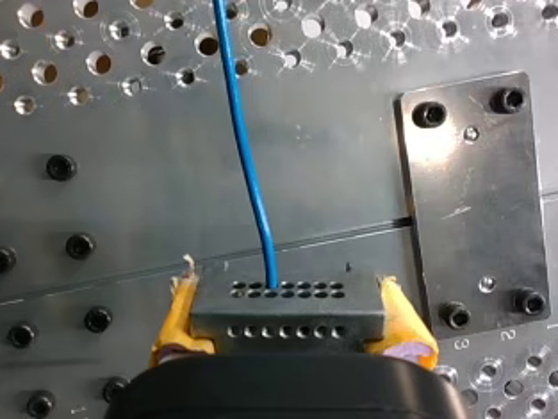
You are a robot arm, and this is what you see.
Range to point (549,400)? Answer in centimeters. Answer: 22.8 centimeters.
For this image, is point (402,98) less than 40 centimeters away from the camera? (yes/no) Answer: Yes.
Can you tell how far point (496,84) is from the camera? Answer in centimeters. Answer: 20.4 centimeters.
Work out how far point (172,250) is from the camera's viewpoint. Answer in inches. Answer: 8.2 inches.
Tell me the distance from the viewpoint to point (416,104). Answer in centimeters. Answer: 20.5 centimeters.
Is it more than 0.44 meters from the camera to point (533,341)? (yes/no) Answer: No.
